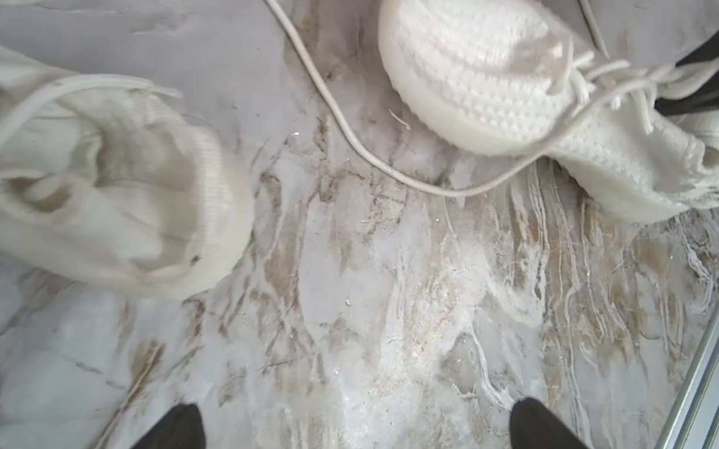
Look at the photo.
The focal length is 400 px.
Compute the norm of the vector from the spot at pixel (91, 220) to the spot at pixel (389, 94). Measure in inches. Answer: 6.9 inches
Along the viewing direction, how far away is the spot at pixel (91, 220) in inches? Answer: 5.3 inches
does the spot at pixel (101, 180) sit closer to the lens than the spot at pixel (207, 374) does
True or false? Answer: true
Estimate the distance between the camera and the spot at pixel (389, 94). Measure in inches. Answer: 9.7 inches
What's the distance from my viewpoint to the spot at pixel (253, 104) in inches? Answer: 8.6 inches
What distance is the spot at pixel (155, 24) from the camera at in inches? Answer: 7.9 inches
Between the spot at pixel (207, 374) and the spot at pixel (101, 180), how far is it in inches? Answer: 4.1 inches
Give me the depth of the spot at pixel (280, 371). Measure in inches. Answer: 8.7 inches
